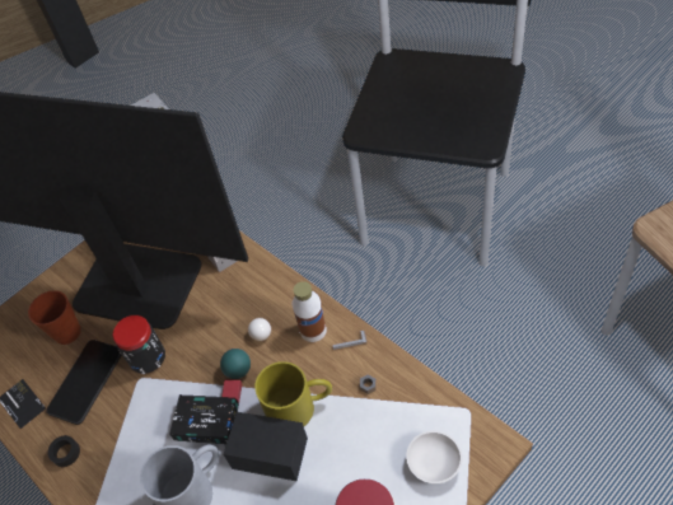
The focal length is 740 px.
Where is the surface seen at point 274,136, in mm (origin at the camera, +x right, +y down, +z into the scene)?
(-234, -429, 2745)

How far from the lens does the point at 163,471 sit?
3.709ft

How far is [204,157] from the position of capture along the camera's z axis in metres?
1.035

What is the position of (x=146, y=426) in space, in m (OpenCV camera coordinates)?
(-0.320, 0.293, 1.224)

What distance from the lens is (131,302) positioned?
137.5 cm

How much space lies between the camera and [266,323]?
128.5 cm

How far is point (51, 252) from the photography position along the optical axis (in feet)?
8.274

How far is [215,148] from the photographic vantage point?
2744 mm

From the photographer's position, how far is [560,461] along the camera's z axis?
1897 millimetres

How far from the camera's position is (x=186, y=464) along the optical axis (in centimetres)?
114.3

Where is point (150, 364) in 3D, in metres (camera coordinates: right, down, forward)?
(-0.323, 0.194, 1.265)

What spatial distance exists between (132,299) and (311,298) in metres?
0.381

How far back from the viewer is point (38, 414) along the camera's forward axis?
126.0cm
